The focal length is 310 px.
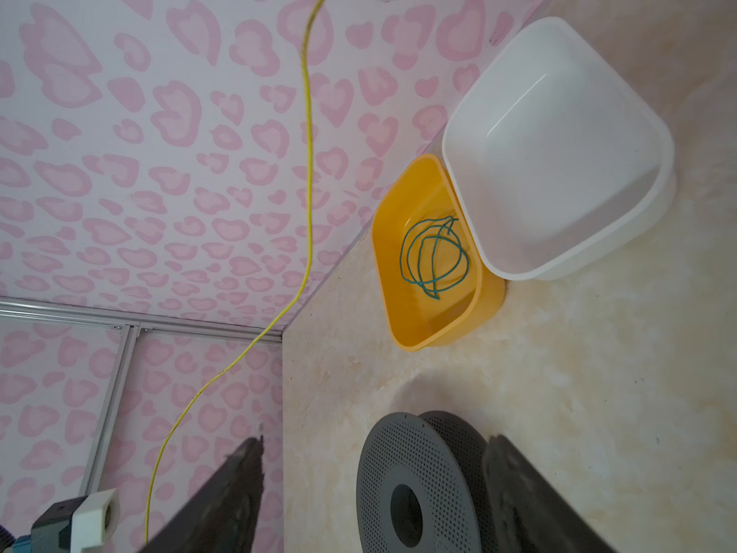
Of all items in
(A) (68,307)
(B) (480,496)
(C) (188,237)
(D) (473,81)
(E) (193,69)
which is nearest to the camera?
(B) (480,496)

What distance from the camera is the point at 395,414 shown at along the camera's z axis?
0.385 meters

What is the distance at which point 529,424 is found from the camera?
0.315 m

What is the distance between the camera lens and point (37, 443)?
25.57 inches

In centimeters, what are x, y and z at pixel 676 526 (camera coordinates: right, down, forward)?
(22.3, 16.9, 21.9)

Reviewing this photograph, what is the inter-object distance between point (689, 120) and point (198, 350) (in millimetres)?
1051

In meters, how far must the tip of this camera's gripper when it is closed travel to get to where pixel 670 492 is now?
0.277

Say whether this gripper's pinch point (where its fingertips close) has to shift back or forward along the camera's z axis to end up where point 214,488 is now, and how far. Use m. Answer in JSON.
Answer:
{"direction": "back", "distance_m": 0.022}

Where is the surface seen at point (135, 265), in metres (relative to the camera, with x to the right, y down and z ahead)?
(-0.527, -0.023, 0.707)

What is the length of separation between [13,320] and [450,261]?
0.980 m

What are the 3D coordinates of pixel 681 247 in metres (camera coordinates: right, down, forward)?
(0.251, -0.022, 0.244)

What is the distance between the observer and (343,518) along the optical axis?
0.546 metres

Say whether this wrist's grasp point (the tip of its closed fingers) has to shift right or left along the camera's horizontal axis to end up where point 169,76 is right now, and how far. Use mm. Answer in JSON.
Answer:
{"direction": "left", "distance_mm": 275}

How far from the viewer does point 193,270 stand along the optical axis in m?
0.746

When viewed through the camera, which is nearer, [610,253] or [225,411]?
[610,253]

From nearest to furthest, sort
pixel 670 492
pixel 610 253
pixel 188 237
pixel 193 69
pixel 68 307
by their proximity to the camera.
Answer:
pixel 670 492, pixel 610 253, pixel 193 69, pixel 188 237, pixel 68 307

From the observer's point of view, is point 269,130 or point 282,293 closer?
point 269,130

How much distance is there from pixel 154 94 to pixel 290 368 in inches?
25.97

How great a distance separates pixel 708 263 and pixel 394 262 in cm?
34.8

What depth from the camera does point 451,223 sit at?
447 millimetres

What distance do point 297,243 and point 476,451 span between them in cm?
54.2

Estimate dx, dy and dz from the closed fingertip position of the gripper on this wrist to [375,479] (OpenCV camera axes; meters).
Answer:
(0.009, 0.192, 0.300)

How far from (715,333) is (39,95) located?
0.782m

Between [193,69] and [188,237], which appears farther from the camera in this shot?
[188,237]

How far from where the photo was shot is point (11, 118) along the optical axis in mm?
448

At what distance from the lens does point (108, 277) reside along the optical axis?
72.1 cm

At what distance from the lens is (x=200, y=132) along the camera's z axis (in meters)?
0.498
